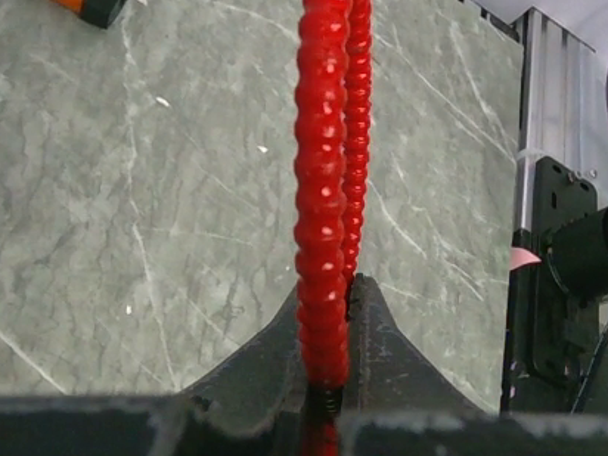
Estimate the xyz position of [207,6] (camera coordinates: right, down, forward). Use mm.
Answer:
(-64, -150, 435)

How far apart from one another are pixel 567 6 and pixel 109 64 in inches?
18.68

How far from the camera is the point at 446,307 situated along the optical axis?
43.6 centimetres

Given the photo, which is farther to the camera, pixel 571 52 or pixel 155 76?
pixel 571 52

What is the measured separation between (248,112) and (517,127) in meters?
0.26

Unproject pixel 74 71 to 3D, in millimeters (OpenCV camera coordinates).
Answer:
(-129, -89, 373)

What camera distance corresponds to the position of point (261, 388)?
0.271 ft

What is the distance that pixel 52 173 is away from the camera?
1.133ft

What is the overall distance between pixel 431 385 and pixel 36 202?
29.7 centimetres

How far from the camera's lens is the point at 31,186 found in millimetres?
338

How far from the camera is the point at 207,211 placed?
378mm

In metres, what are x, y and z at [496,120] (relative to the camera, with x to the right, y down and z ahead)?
(0.169, -0.094, 0.541)

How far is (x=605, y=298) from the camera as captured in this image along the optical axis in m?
0.48

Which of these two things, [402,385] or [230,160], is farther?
[230,160]

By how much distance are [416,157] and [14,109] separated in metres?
0.27

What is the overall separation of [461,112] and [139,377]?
1.097 ft

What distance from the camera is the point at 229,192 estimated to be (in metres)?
0.39

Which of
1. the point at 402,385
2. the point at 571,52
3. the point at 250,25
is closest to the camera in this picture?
the point at 402,385

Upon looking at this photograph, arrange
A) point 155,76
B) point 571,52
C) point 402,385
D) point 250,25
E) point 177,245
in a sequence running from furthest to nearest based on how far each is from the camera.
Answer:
point 571,52 > point 250,25 > point 155,76 > point 177,245 > point 402,385

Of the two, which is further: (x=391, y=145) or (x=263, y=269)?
(x=391, y=145)

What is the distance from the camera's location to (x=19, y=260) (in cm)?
32.2

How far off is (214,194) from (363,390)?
313 millimetres

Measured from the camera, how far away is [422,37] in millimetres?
534
